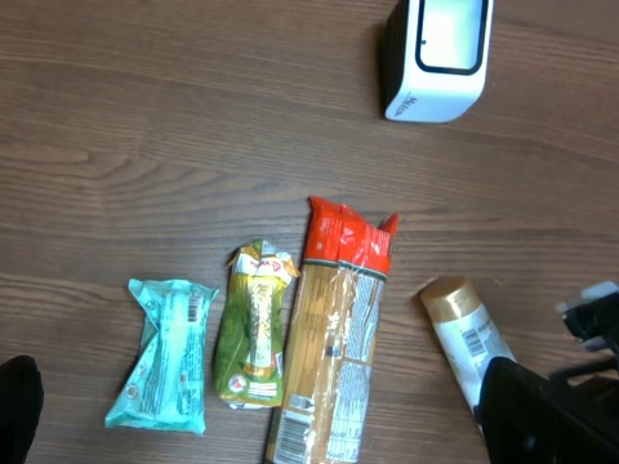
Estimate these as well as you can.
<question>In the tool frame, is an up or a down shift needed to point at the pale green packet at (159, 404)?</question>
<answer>Down.</answer>
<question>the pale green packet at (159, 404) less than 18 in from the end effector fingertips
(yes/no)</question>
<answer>Yes.</answer>
